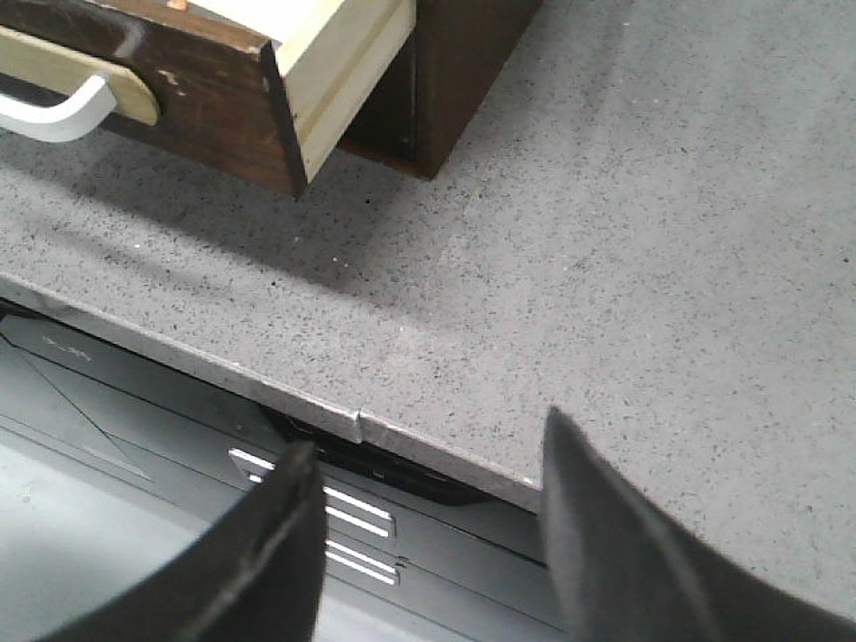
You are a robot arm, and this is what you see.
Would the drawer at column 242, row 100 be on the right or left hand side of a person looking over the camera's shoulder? left
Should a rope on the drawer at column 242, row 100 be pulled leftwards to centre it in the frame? no
